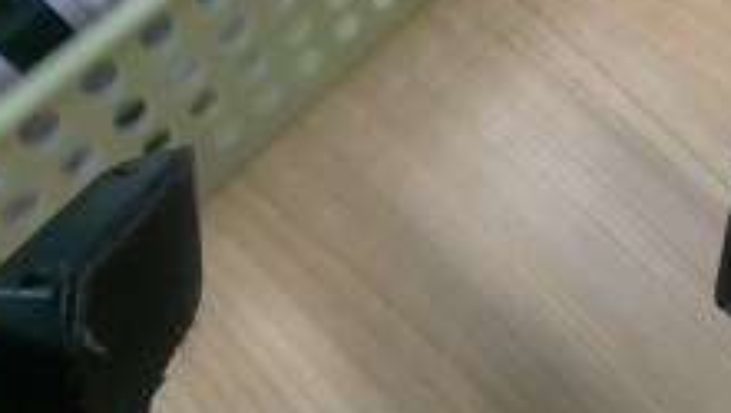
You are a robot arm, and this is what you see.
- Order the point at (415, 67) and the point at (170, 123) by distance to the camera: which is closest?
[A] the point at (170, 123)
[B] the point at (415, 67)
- A
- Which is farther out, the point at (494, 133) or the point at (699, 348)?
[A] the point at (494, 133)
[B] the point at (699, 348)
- A
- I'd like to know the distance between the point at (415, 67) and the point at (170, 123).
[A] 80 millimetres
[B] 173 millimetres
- A
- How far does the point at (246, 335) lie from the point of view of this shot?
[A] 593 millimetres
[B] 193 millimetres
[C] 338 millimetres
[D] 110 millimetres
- B
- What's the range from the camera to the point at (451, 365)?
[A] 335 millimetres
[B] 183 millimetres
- B
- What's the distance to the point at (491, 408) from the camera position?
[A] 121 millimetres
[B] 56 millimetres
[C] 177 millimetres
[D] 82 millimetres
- C
